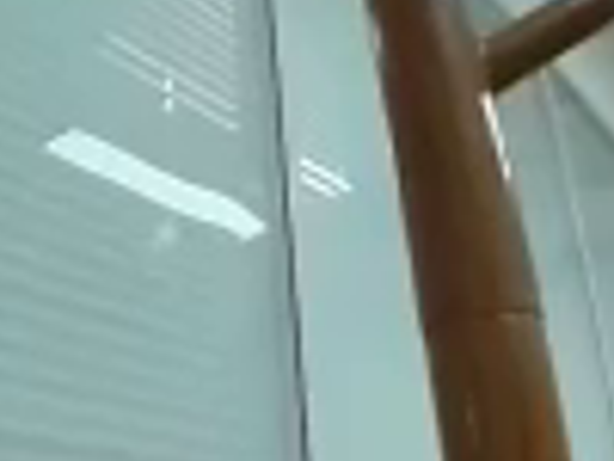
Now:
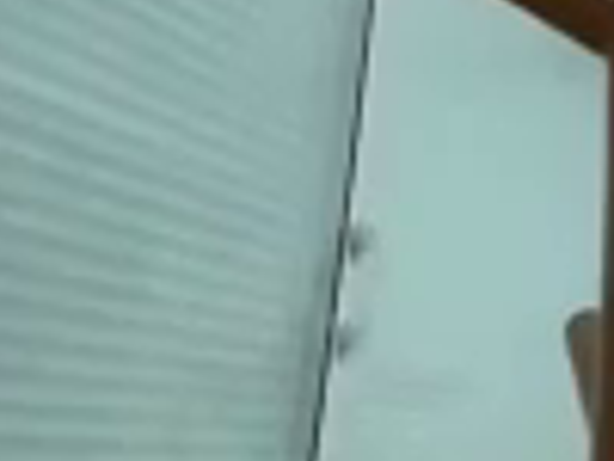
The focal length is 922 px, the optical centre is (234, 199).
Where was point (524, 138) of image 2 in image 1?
hidden
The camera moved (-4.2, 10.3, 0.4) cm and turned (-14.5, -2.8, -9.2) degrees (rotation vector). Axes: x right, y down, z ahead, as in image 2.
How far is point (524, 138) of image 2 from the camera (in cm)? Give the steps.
In image 1: hidden, so can't triangulate
Depth: about 118.3 cm
